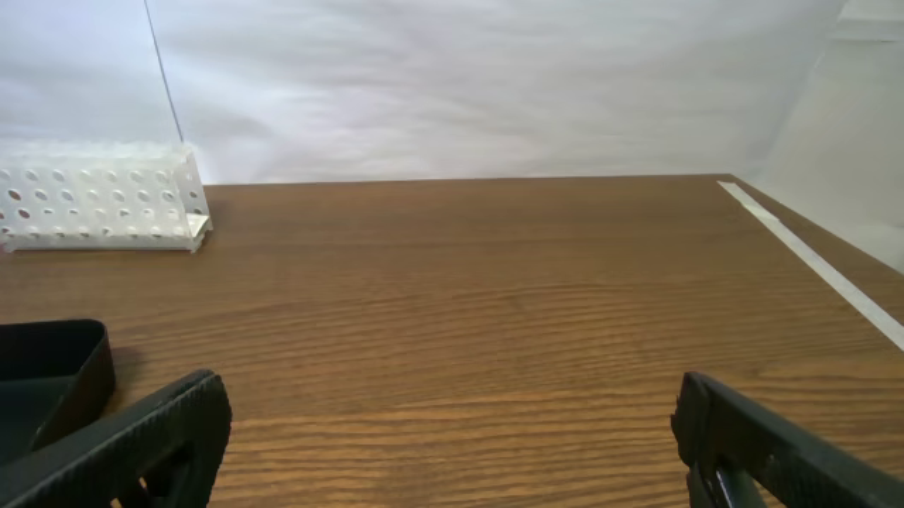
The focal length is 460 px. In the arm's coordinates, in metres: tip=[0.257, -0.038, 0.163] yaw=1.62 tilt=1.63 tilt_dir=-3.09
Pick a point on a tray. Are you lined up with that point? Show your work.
Tray: at (57, 359)
Going straight down, the gripper lands: below the picture
Offset right in the picture: about -0.269 m
Offset up in the picture: about 0.142 m
Picture right, in the arm's axes = (cos(yaw), sin(yaw)) = (cos(1.62), sin(1.62)) = (-0.049, 0.999)
Picture up, in the arm's axes = (-sin(yaw), cos(yaw)) = (-0.999, -0.049)
Move = offset right * picture right + offset up * picture up = -0.269 * (-0.049, 0.999) + 0.142 * (-0.999, -0.049) = (-0.129, -0.276) m
Target = tip + move = (0.257, -0.038) + (-0.129, -0.276) = (0.128, -0.314) m
Distance to move = sqrt((-0.129)^2 + (-0.276)^2) = 0.305 m
Lined up (within 0.02 m)? 0.305 >= 0.02, so no
